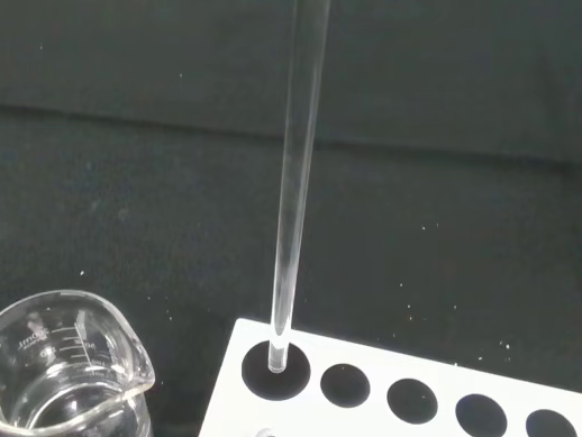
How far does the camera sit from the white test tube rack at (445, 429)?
28.7cm
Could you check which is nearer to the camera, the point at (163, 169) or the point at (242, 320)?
the point at (242, 320)
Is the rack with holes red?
No, the rack is white.
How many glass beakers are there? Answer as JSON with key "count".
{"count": 1}
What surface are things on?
A dark, black surface
